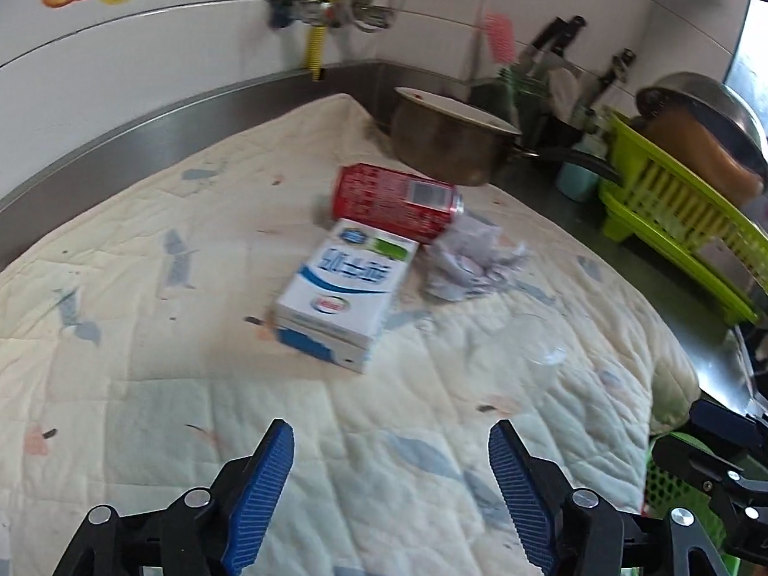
How far does the camera sit from the green dish rack near (663, 204), in centimetres?
~39.8 cm
How far does the camera sit from the milk carton, in centimetres?
~21.4 cm
How far does the camera sit from the metal pot near (445, 138), in centimetres?
~40.3 cm
